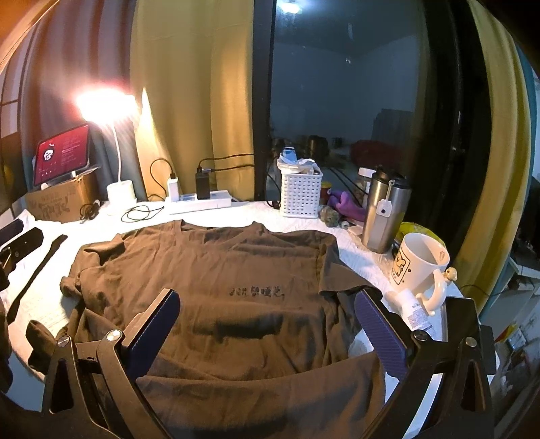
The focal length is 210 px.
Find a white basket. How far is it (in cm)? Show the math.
Pixel: (300, 189)
Edge pixels: (281, 193), (319, 196)
Apparent size = √((319 - 281)² + (196 - 193)²) = 38 px
Actual size ≈ 9.5 cm
Distance = focal length × actual size / apparent size = 210 × 9.5 / 38 = 52.5 cm
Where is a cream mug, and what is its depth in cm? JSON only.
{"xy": [421, 265], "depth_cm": 25.0}
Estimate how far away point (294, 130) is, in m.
0.598
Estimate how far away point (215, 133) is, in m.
0.499
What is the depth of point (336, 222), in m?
0.479
